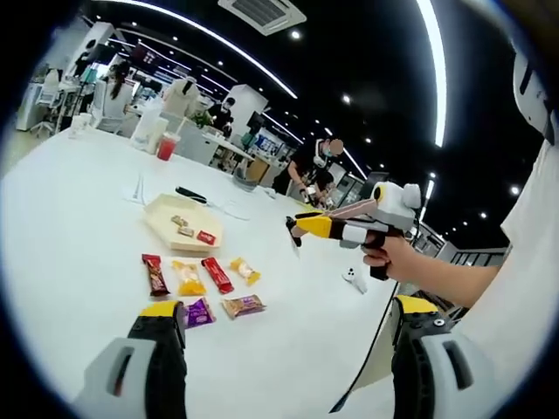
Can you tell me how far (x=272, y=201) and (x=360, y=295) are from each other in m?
0.780

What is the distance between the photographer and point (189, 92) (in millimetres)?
1696

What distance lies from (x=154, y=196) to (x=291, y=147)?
5554 mm

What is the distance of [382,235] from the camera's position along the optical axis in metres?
0.237

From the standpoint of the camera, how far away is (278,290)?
16.64 inches

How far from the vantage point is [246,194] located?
1.003 meters

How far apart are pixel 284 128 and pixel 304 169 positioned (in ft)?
14.403

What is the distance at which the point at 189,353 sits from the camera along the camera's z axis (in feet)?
0.561

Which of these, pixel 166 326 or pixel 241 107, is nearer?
pixel 166 326

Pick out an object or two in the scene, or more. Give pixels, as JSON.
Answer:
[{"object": "table", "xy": [79, 262]}]

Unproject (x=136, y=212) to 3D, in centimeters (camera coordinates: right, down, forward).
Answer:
(-35.2, -0.6, 33.3)

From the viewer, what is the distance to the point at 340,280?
66.9cm

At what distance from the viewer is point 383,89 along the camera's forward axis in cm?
228.7

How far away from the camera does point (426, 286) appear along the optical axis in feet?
0.742

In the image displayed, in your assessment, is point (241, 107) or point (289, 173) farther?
point (241, 107)

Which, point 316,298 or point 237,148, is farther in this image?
point 237,148

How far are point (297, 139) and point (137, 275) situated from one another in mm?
5875

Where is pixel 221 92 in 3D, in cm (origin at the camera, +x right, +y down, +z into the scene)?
(-217.5, -416.8, 501.9)
